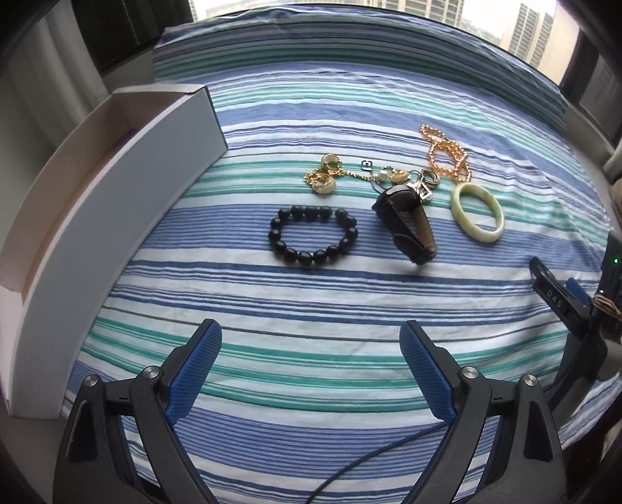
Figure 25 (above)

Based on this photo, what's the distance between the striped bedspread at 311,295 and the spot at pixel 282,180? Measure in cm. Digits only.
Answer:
13.2
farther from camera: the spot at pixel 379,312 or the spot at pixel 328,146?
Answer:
spot at pixel 328,146
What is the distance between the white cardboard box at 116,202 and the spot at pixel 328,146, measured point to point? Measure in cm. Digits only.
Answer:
24.8
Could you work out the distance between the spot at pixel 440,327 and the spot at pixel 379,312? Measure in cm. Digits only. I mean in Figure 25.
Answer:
5.9
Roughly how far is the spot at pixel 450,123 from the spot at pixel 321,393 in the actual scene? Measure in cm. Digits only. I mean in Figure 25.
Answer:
41.7
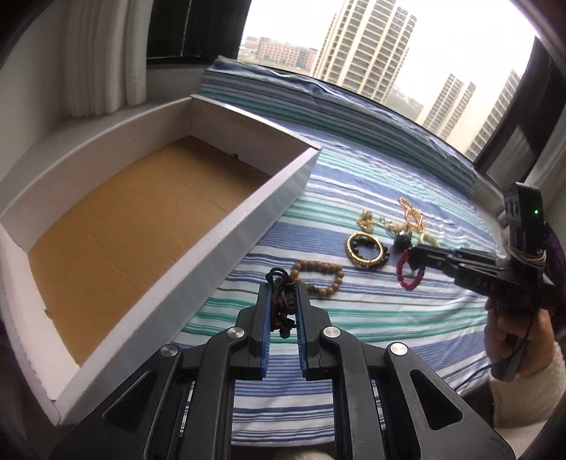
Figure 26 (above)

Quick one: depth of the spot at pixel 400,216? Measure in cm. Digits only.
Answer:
46.1
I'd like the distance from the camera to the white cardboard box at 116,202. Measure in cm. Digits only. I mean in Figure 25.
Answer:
17.4
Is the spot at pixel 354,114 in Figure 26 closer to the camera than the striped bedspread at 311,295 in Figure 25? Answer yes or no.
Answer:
No
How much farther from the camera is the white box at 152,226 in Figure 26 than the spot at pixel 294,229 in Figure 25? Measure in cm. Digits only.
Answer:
5.5
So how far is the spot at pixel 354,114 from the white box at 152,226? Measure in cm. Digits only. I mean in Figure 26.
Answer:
65.6
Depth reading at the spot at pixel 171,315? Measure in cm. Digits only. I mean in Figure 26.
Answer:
17.4
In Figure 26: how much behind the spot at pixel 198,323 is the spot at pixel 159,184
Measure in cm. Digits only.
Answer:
10.8
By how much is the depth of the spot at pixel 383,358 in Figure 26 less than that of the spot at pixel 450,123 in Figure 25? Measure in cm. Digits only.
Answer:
23.4
